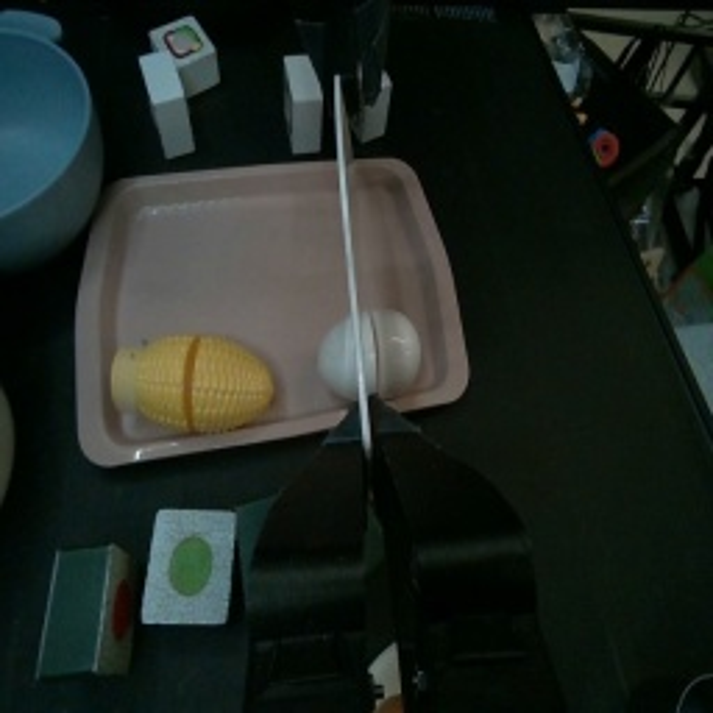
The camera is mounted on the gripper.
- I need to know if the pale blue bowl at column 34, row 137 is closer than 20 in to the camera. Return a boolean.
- True
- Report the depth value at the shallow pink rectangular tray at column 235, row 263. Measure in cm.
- Depth: 24.6 cm.
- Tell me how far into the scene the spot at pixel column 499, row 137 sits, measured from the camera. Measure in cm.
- Around 32.4 cm.
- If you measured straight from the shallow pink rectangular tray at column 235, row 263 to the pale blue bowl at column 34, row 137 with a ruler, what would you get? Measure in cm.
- Somewhere around 13.1 cm.
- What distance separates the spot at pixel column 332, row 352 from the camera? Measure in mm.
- It's 211 mm away.
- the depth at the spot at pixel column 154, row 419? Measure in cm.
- Maybe 18.5 cm.
